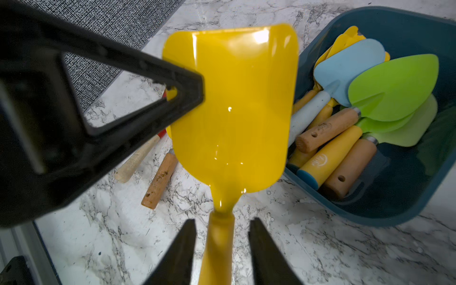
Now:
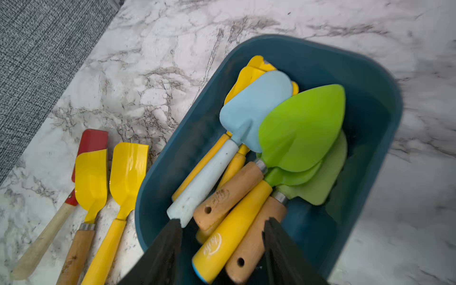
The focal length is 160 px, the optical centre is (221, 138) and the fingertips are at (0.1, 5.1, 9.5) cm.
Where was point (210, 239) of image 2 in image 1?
[315, 158]
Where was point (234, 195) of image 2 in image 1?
[335, 128]
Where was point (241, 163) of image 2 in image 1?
[330, 113]
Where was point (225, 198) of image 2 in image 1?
[329, 128]
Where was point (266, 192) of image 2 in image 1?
[358, 134]
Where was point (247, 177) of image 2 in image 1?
[345, 116]
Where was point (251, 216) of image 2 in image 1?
[347, 148]
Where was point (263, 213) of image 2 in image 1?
[357, 148]
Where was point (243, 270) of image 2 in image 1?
[344, 184]
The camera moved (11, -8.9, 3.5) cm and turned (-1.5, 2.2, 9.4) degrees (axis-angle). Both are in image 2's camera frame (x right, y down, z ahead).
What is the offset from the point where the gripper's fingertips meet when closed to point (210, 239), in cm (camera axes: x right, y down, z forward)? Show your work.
Same point in image 1: (315, 158)
Lens distortion: small
Corrected for the turn = (315, 158) rotated by (1.5, -2.2, -9.4) degrees = (308, 139)
Shift in y = 139 − 239 = -100 px
Pixels from centre = 139 − 138 = 1 px
Depth = (focal length × move down − pixels from centre × move ahead) / shift = (160 × (-8.9) − 1 × 3.5) / (-100) = (-1424 − 3.5) / (-100) = -1427.5 / (-100) = 14.3 cm
Right of the camera ≈ -1.0 cm
Down from the camera ≈ 8.5 cm
From the fingertips = (right, down, depth) − fingertips = (-1.0, 8.5, 14.3) − (0.1, 5.1, 9.5) = (-1.1, 3.4, 4.8) cm
Is that point where the fingertips would close? no
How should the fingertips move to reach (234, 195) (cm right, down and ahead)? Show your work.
Same point in image 1: (335, 128)
Lens distortion: small
Corrected for the turn = (335, 128) rotated by (1.5, -2.2, -9.4) degrees = (323, 107)
Shift in x = 323 − 234 = 89 px
Pixels from centre = 323 − 221 = 102 px
Depth = (focal length × move right − pixels from centre × move ahead) / shift = (160 × 11 − 102 × 3.5) / 89 = (1760 − 357) / 89 = 1403 / 89 = 15.8 cm
Right of the camera ≈ 1.2 cm
Down from the camera ≈ 5.3 cm
From the fingertips = (right, down, depth) − fingertips = (1.2, 5.3, 15.8) − (0.1, 5.1, 9.5) = (1.1, 0.2, 6.3) cm
Is that point where the fingertips would close? no
